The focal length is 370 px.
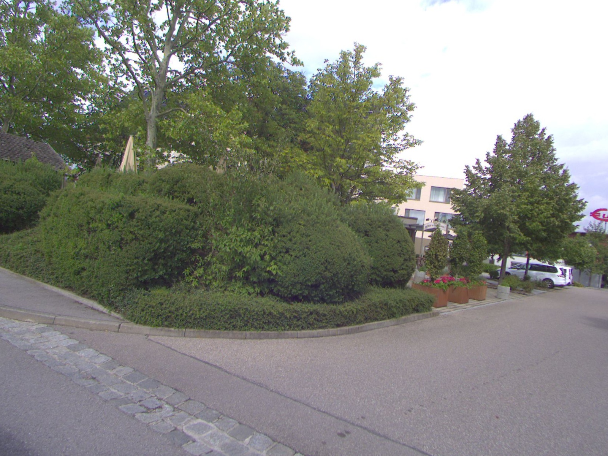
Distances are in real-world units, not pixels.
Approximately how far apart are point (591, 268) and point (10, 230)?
68.2m

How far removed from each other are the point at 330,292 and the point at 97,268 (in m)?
3.28

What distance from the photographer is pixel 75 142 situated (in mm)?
25109

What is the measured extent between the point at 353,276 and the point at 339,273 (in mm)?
457

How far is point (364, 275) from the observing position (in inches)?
249

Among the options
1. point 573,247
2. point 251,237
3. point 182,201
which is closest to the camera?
point 251,237

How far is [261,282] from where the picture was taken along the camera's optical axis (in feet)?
19.0

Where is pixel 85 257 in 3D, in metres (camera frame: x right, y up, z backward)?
(-3.08, -0.40, -5.44)

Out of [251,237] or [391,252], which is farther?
[391,252]

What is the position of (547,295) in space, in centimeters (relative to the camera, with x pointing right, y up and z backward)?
(1314, -348, -1952)

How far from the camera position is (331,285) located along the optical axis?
19.1 ft

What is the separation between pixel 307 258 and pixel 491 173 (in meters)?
17.5

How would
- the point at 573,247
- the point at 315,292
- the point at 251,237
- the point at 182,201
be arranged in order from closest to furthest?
the point at 251,237 < the point at 315,292 < the point at 182,201 < the point at 573,247

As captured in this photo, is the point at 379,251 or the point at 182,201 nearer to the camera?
the point at 182,201

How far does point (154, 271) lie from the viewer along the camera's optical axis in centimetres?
525

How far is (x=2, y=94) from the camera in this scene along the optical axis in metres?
21.9

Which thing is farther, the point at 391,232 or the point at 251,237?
the point at 391,232

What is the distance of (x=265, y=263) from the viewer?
216 inches

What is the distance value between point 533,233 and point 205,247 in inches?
748

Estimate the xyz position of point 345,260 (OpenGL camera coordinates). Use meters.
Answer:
(0.65, -0.49, -5.81)

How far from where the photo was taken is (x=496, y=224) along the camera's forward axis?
19347 millimetres

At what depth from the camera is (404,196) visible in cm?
1426

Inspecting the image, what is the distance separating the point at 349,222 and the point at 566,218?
1550cm
